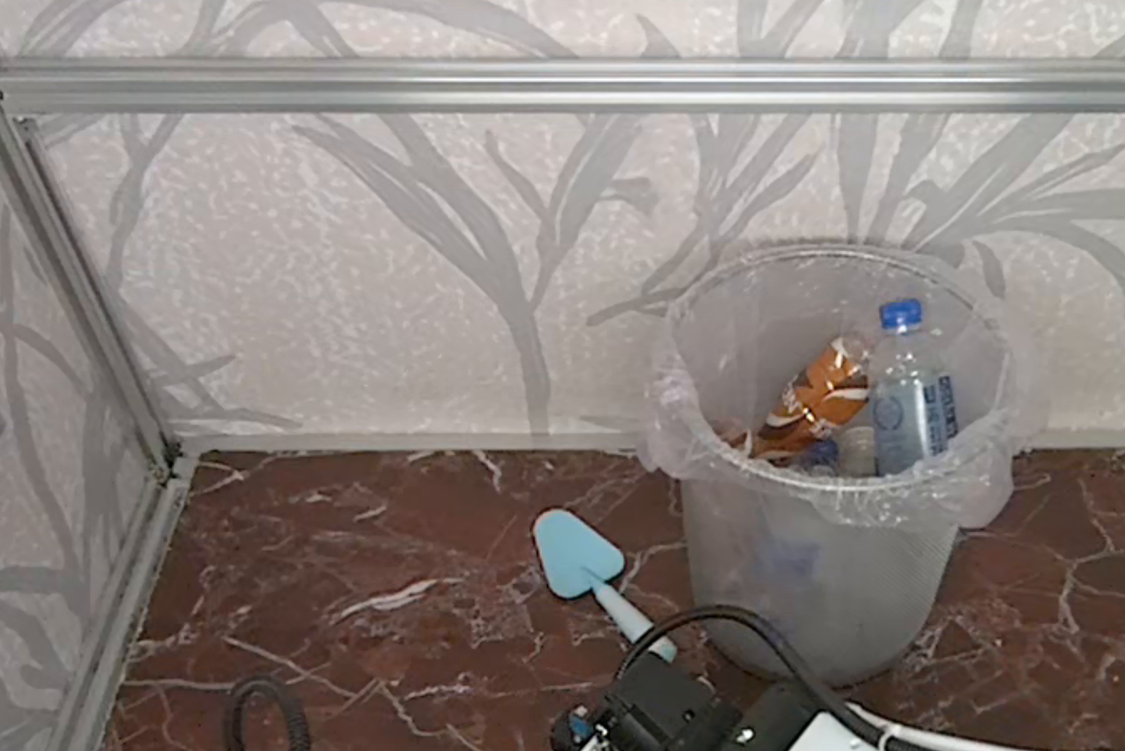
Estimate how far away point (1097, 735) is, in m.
1.030
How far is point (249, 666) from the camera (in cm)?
107.5
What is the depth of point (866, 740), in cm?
64.1
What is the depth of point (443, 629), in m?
1.101
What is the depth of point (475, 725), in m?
1.034
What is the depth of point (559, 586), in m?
1.121
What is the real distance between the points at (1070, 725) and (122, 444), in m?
0.948
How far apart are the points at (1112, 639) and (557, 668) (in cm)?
49.2
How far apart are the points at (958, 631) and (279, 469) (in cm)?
68.5
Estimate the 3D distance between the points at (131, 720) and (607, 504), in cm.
46.3
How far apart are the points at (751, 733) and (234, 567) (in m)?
0.655
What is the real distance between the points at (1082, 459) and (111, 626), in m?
0.958
